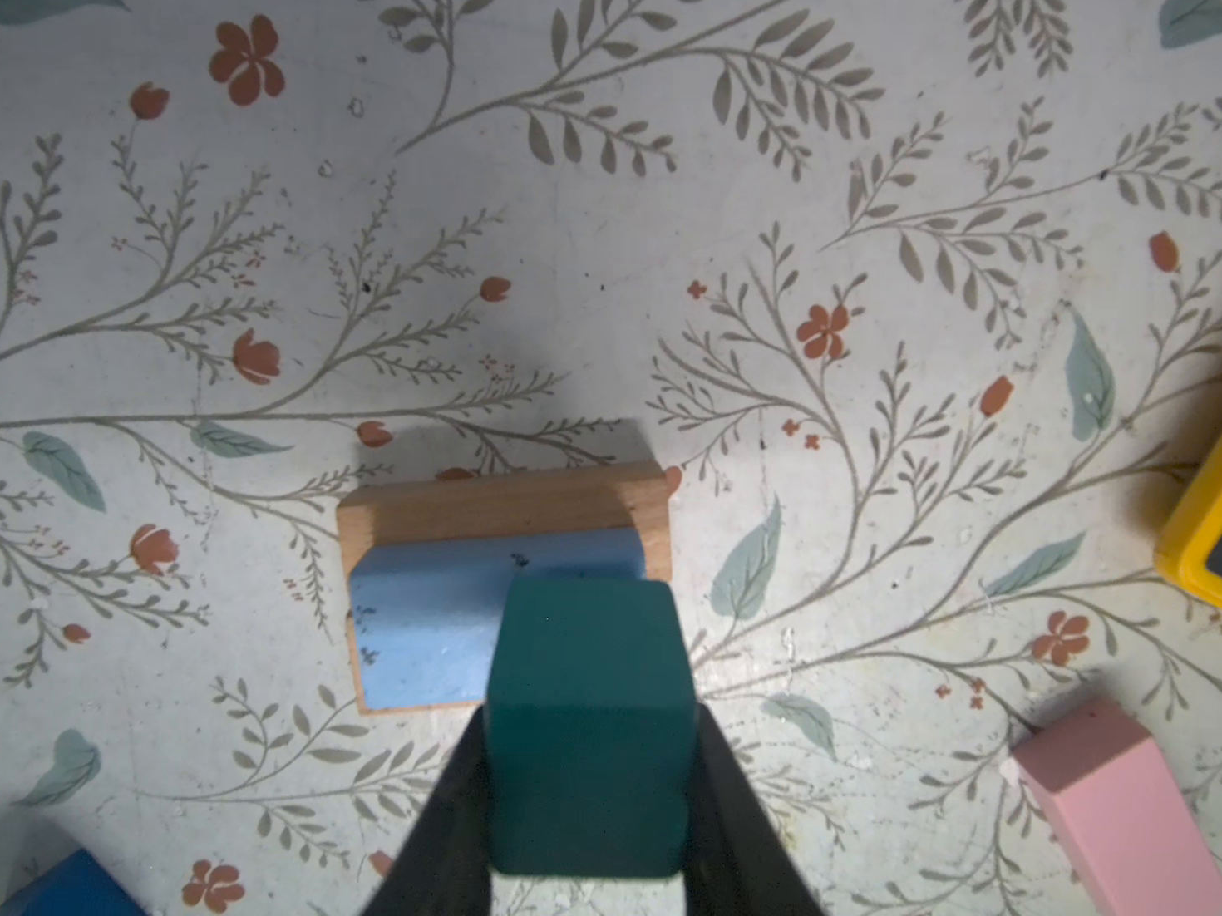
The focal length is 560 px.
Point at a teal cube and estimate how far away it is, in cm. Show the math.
Location: (589, 685)
Edge pixels: (486, 725), (695, 730)
Size in pixels = √((695 - 486)² + (730 - 725)²) = 209 px
Actual size ≈ 2.9 cm
Depth = focal length × actual size / size in pixels = 560 × 2.9 / 209 = 7.8 cm
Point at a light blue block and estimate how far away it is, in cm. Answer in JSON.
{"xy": [429, 592], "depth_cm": 11.3}
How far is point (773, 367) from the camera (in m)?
0.138
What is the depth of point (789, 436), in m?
0.141
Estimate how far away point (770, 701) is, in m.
0.154
